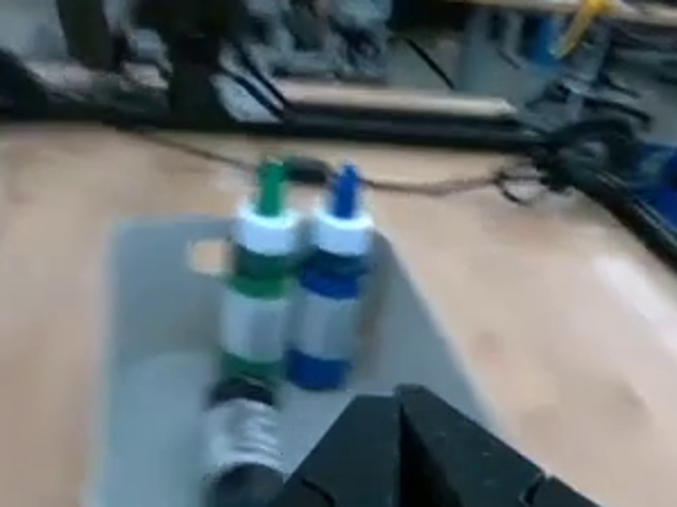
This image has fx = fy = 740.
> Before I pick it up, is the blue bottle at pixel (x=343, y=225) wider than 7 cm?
no
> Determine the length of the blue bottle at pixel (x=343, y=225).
Looks like 11.3 cm.
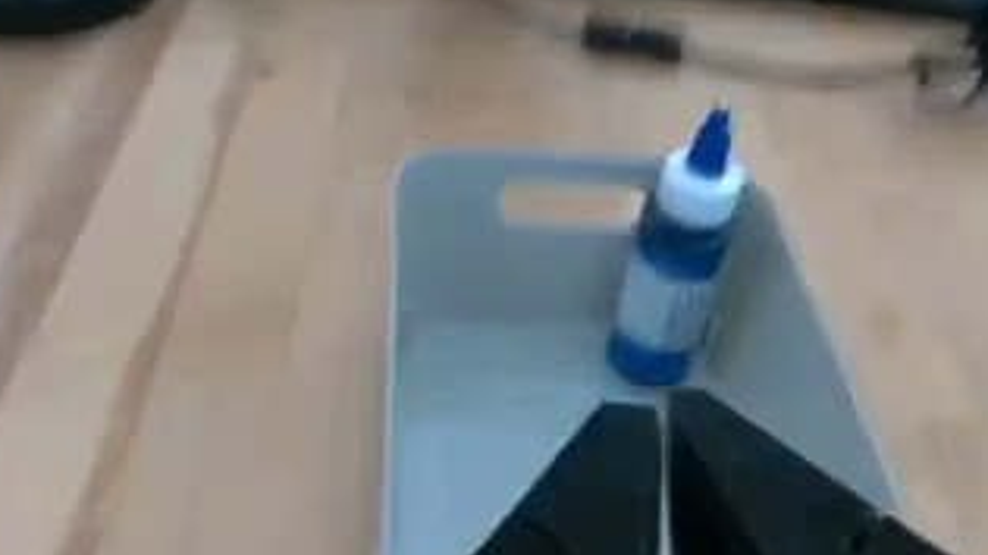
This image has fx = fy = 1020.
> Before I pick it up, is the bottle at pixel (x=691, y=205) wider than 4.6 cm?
no
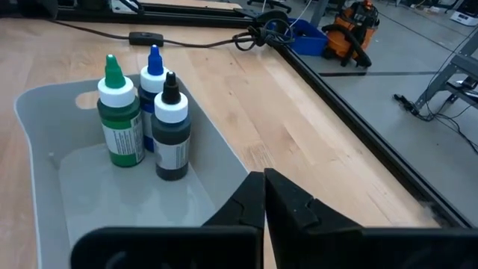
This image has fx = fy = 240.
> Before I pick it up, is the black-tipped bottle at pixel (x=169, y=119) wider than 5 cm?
no
